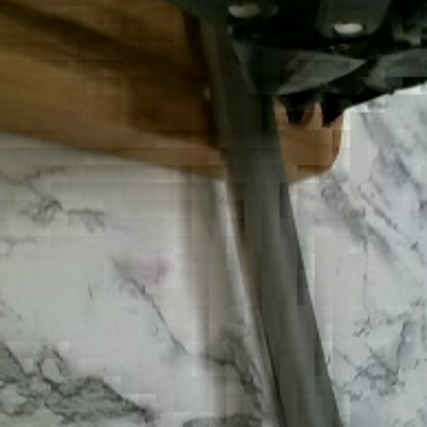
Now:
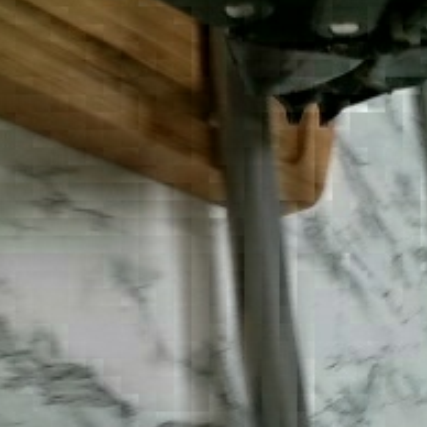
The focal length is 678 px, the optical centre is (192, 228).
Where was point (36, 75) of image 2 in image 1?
[5, 79]
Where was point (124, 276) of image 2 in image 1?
[129, 275]
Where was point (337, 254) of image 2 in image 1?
[359, 211]
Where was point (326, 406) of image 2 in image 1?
[358, 373]
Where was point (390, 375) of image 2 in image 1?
[423, 330]
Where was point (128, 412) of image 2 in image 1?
[149, 417]
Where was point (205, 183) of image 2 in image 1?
[206, 165]
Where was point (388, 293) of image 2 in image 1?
[416, 244]
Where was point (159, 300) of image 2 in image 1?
[169, 295]
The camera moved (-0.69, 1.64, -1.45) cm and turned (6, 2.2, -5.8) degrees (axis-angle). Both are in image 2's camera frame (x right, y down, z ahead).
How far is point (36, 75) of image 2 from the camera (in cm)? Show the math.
Same point in image 1: (5, 79)
Lens distortion: small
With the camera's turn undone = (5, 79) rotated by (-6, -2.2, 5.8) degrees = (-7, 132)
Shift in y = 132 - 75 = 57 px
Pixels from centre = 132 - 228 = -96 px
Depth = (focal length · move down - pixels from centre · move ahead) / shift = (678 · 1.64 - (-96) · (-1.45)) / 57 = (1111.92 - 139.2) / 57 = 972.72 / 57 = 17.1 cm
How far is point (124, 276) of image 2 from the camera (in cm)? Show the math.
Same point in image 1: (129, 275)
Lens distortion: small
With the camera's turn undone = (129, 275) rotated by (-6, -2.2, 5.8) degrees = (94, 339)
Shift in y = 339 - 276 = 63 px
Pixels from centre = 339 - 228 = 111 px
Depth = (focal length · move down - pixels from centre · move ahead) / shift = (678 · 1.64 - 111 · (-1.45)) / 63 = (1111.92 - (-160.95)) / 63 = 1272.87 / 63 = 20.2 cm
